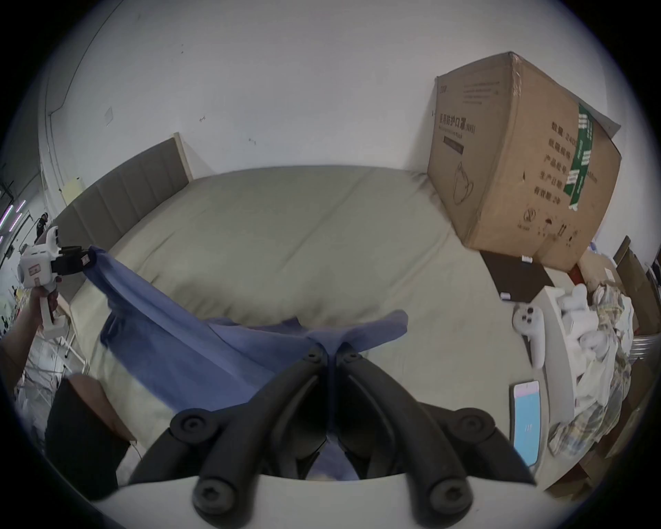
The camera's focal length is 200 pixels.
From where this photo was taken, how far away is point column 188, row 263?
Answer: 0.462 m
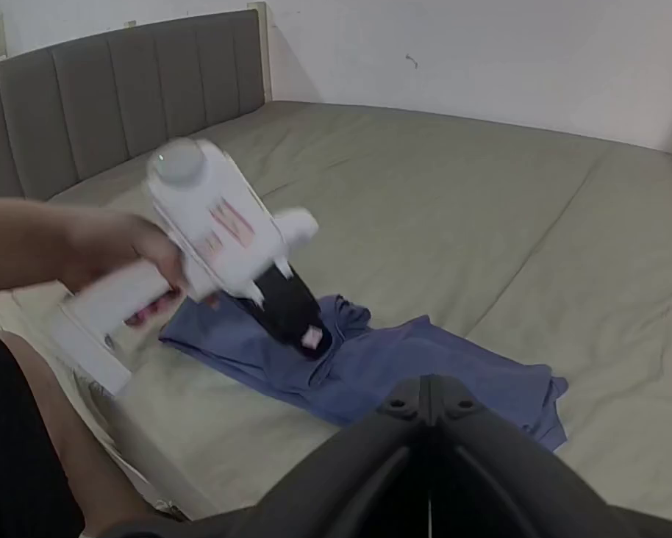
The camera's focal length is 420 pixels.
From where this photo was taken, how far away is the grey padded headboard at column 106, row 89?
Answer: 0.959 m
